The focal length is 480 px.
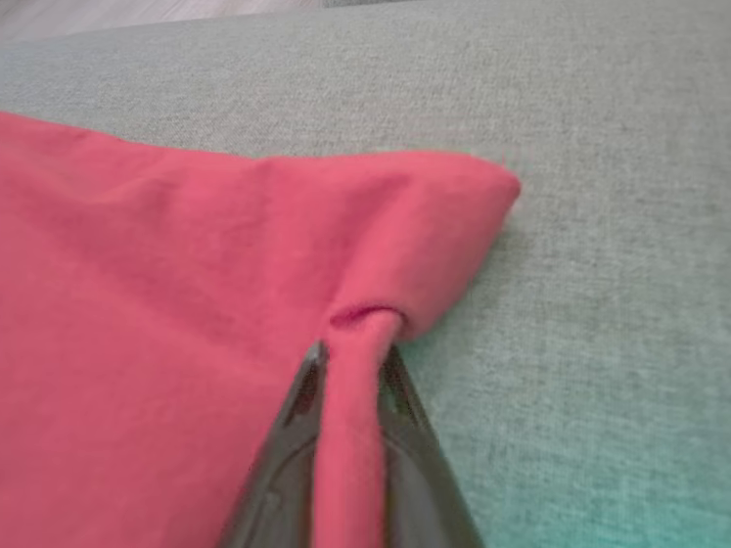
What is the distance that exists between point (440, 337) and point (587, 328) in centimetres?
2.9

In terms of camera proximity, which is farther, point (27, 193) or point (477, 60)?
point (477, 60)

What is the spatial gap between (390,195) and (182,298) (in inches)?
2.06

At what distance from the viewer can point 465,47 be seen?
0.185m

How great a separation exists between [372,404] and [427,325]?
2.6 cm

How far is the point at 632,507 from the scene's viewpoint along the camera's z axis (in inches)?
3.04

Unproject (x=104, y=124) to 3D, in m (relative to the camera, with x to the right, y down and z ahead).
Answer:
(-0.105, -0.060, 0.193)

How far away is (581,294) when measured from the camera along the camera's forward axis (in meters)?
0.104

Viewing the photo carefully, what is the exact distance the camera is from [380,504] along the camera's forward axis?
0.215 ft

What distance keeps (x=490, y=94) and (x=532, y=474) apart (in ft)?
0.393

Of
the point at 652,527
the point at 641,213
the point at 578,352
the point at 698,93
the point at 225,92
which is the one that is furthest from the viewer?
the point at 225,92

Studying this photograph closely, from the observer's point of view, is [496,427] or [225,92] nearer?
[496,427]

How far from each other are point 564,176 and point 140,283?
0.353ft

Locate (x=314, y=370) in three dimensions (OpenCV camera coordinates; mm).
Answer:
(-9, 18, 87)

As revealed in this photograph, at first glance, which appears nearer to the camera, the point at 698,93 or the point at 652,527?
the point at 652,527

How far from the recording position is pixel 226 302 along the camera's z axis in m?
0.107

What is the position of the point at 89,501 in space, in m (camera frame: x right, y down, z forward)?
(-0.048, 0.039, 0.078)

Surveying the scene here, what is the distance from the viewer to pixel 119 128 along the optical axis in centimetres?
18.7

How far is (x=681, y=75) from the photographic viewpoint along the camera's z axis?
15.1 cm

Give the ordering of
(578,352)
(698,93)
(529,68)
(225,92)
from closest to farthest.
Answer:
(578,352), (698,93), (529,68), (225,92)

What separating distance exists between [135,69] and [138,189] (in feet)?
0.460

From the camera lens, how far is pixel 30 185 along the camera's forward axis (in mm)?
117

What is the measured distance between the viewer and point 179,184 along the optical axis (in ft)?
0.408
